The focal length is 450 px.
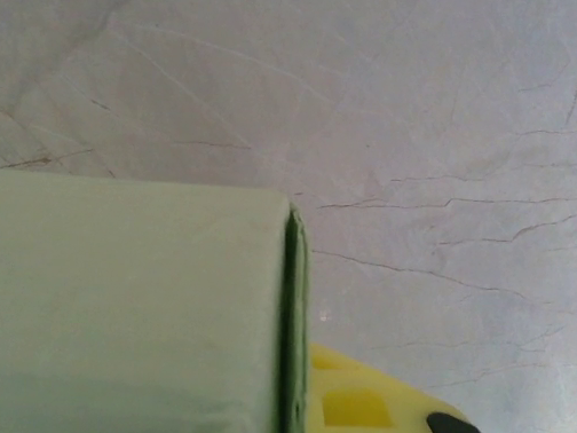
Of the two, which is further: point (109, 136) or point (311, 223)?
point (311, 223)

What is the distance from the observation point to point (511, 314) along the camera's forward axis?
192 millimetres

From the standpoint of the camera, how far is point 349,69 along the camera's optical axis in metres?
0.14

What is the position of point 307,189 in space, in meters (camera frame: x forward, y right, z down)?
(0.153, 0.006, -0.009)

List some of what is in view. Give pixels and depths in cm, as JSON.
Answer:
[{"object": "folded green wall", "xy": [88, 321], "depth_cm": 6.8}]

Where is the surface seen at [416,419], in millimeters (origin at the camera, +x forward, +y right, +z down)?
(63, 17, 28)

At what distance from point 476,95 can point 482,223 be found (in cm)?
4.9

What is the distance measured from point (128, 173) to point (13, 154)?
0.03 meters

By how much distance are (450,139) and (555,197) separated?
2.14 inches

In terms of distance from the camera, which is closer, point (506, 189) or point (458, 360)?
point (506, 189)

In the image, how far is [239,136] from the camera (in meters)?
0.14

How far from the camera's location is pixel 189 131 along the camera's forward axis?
0.452ft

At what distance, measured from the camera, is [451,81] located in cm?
15.4

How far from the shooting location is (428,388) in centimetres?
19.4

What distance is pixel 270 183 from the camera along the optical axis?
0.490ft

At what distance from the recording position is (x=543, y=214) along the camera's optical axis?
0.592ft

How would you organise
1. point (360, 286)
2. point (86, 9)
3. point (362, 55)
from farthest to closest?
1. point (360, 286)
2. point (362, 55)
3. point (86, 9)
